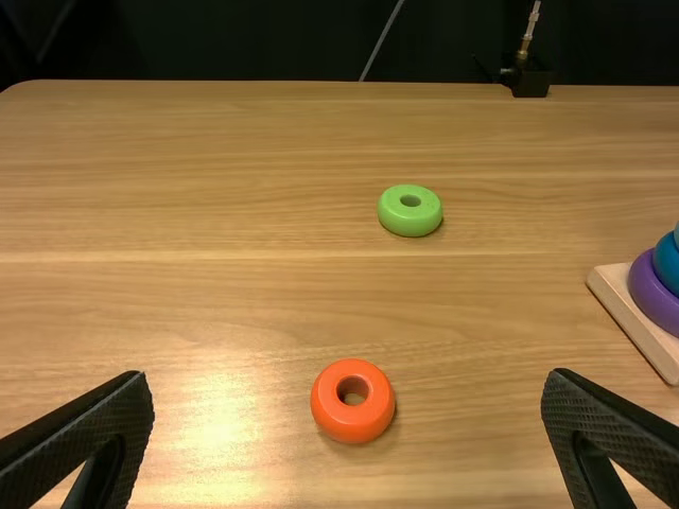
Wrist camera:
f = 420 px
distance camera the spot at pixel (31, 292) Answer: 280 mm
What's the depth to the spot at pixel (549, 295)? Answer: 289 mm
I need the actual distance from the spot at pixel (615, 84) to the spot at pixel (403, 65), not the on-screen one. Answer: 351 mm
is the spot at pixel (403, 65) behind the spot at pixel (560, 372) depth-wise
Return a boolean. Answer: true
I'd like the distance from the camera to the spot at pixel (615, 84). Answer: 662 mm
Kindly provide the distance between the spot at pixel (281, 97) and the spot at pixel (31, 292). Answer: 364 mm
